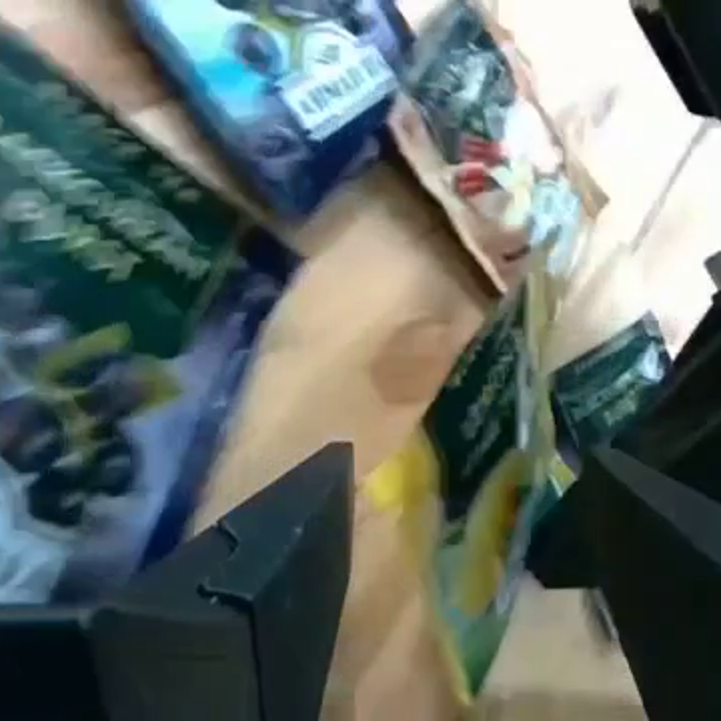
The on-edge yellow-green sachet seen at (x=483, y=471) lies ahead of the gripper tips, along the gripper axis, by 2.1 cm.
